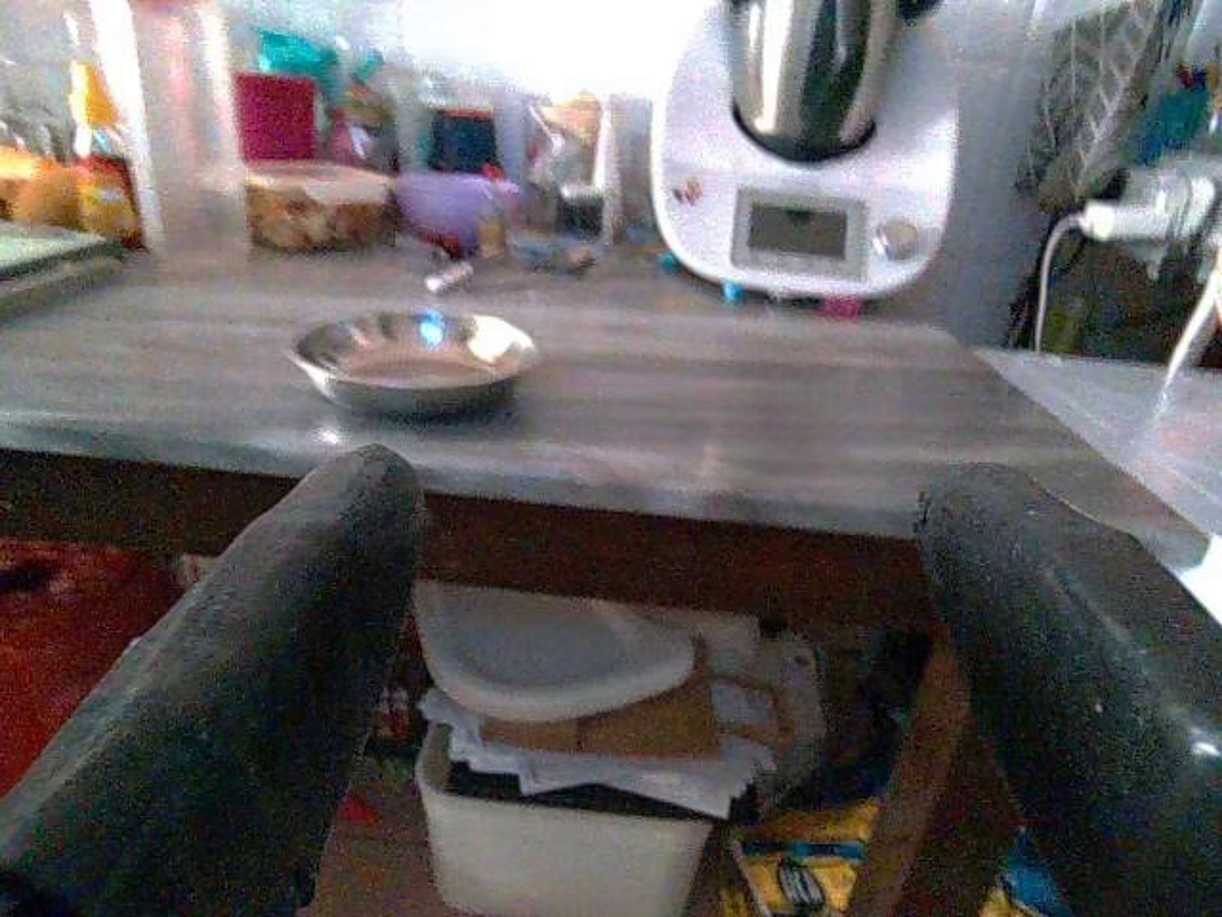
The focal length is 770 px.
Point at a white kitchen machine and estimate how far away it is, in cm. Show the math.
Location: (808, 113)
Edge pixels: (652, 149), (955, 149)
Apparent size = 955 − 652 = 303 px
True size ≈ 28.4 cm
Distance from the camera = focal length × true size / apparent size = 770 × 28.4 / 303 = 72.2 cm
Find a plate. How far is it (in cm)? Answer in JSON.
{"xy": [409, 363], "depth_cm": 47.9}
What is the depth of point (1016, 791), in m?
0.08
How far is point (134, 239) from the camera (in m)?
0.70
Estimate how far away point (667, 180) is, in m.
0.74
